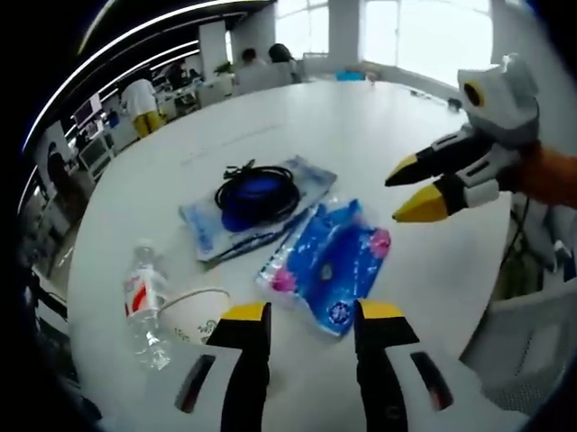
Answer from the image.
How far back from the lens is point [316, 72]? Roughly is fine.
~144 centimeters
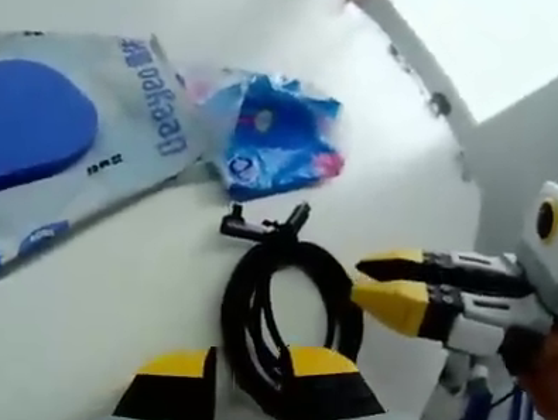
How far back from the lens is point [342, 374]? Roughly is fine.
~9 centimeters
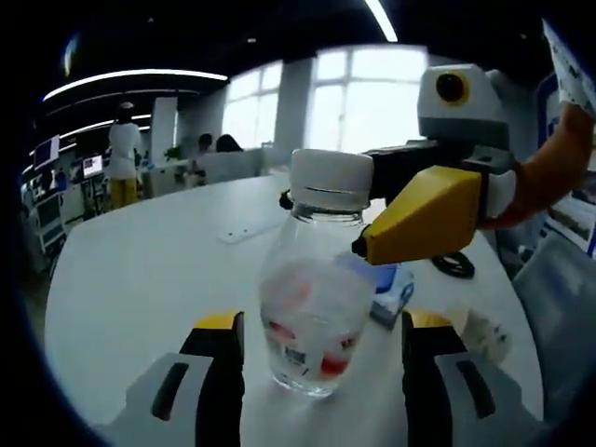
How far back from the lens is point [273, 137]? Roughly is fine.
~309 centimeters
